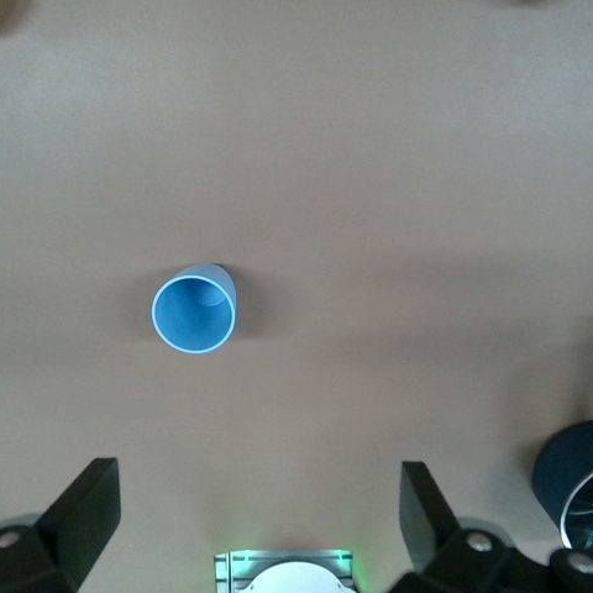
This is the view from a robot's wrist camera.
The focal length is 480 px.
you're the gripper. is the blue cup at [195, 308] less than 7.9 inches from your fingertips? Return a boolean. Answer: False
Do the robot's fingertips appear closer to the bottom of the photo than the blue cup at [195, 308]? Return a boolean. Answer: True
